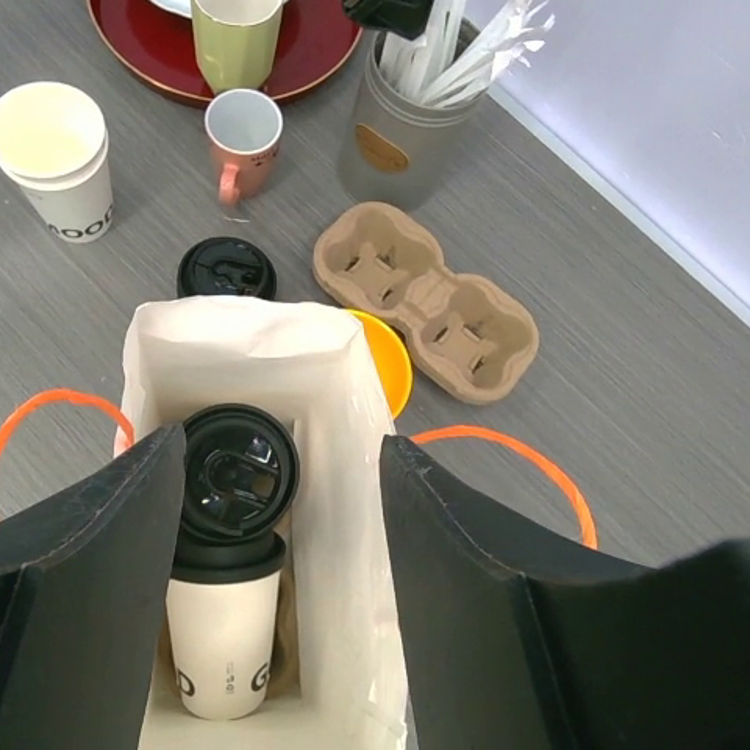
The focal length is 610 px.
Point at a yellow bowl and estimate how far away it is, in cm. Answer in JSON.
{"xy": [391, 358], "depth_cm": 52.8}
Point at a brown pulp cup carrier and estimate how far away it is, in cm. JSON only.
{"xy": [471, 335], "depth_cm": 58.0}
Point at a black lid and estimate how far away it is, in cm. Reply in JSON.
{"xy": [221, 264], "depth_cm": 54.6}
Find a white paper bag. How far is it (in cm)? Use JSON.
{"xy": [291, 360], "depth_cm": 33.2}
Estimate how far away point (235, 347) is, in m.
0.319
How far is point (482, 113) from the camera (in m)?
0.682
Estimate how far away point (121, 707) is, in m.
0.097
